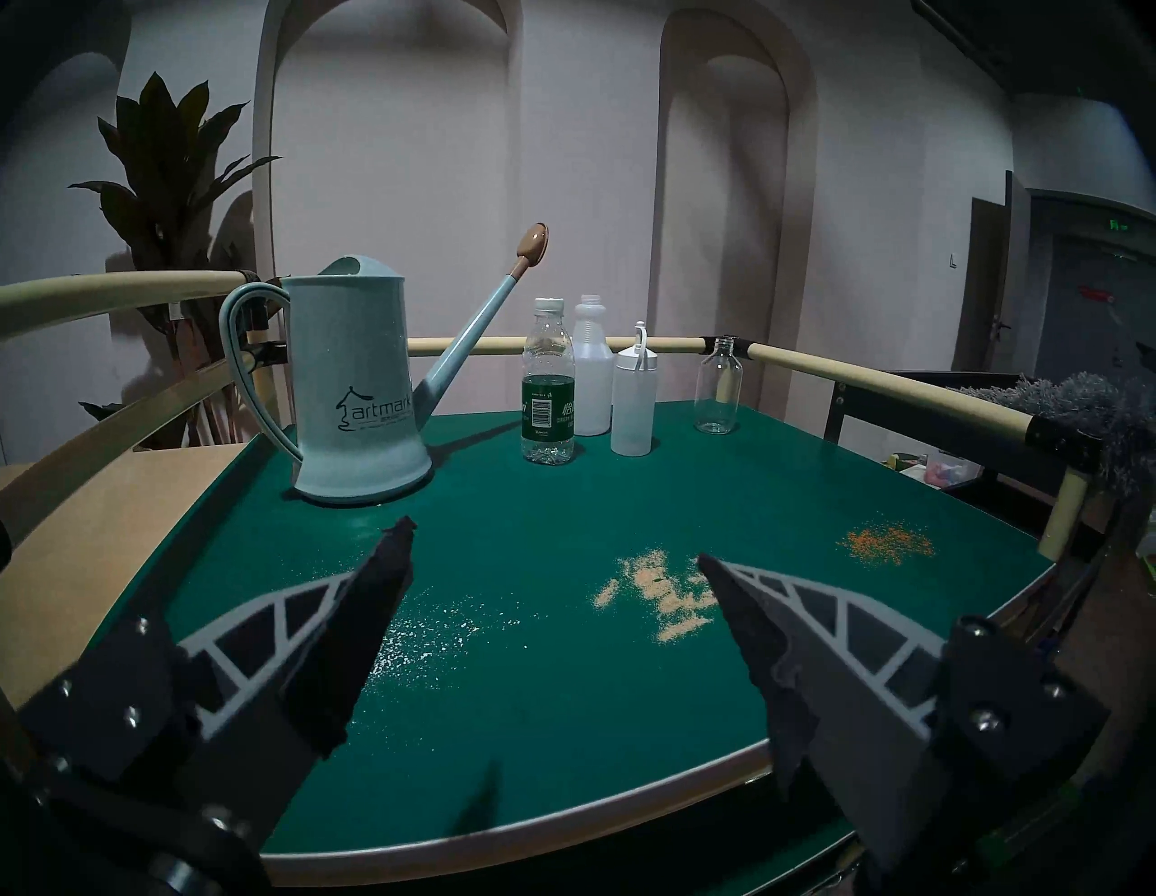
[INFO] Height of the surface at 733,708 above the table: 0.0 in
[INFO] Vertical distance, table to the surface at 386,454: 1.7 in
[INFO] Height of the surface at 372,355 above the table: 5.4 in
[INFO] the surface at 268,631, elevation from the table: 5.5 in
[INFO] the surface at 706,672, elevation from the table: 0.0 in
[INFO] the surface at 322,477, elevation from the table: 1.1 in
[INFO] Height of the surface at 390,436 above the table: 2.3 in
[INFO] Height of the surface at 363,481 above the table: 0.9 in
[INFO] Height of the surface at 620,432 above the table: 1.2 in
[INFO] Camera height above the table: 7.8 in
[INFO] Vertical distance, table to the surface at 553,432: 1.6 in
